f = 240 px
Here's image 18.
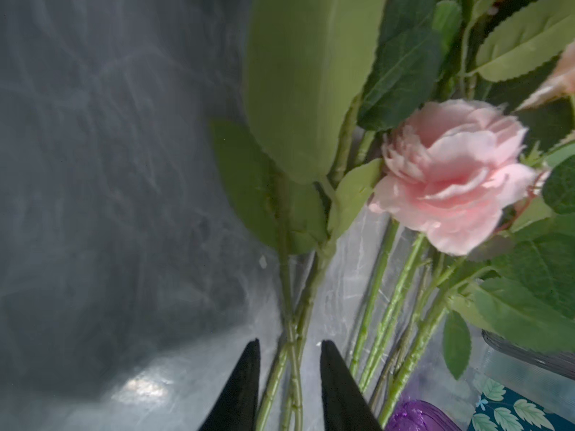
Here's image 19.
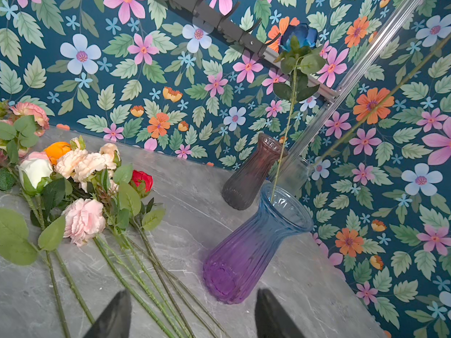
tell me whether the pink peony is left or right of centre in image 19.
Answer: left
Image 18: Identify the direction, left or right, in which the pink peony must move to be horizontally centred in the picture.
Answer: left
